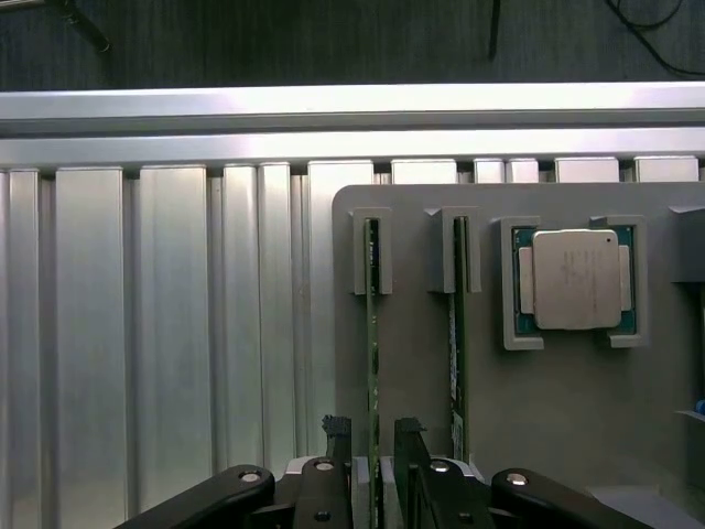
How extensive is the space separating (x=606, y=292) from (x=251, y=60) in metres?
1.06

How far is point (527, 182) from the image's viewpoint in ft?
0.68

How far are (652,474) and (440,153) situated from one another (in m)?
0.18

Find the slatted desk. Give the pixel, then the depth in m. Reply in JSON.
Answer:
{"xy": [166, 332], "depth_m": 0.203}

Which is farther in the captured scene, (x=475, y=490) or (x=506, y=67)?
(x=506, y=67)

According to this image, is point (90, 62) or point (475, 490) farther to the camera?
point (90, 62)

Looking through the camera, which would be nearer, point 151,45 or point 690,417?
point 690,417

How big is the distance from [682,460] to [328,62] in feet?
3.46

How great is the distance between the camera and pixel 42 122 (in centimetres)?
20.4

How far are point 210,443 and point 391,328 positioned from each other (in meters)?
0.10

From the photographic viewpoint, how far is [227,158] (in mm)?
205

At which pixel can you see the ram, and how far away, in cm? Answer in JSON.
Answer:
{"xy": [373, 332], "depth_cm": 18.4}

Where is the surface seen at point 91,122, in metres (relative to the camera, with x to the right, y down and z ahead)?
(-0.124, -0.070, 0.205)

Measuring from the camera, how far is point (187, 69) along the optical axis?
3.387 feet

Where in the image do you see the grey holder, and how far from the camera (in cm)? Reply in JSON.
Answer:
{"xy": [413, 365], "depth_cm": 19.6}

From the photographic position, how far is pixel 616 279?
0.19 m

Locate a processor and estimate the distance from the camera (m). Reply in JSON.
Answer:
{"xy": [575, 279], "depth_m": 0.185}

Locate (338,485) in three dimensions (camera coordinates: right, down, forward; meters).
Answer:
(-0.003, 0.046, 0.091)

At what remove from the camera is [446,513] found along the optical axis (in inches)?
3.14

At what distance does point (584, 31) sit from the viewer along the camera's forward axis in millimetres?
1084

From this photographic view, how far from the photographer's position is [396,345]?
0.643 ft
